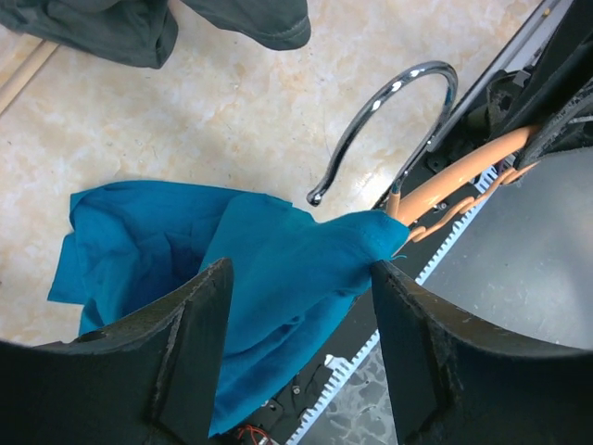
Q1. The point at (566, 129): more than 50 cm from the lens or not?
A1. no

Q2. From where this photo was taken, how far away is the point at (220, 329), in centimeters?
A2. 12.7 cm

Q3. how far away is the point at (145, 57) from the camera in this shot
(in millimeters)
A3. 487 mm

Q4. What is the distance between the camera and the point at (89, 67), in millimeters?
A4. 489 mm

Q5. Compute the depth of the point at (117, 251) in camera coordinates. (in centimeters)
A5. 46.8 cm

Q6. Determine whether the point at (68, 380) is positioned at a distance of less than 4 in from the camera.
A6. yes

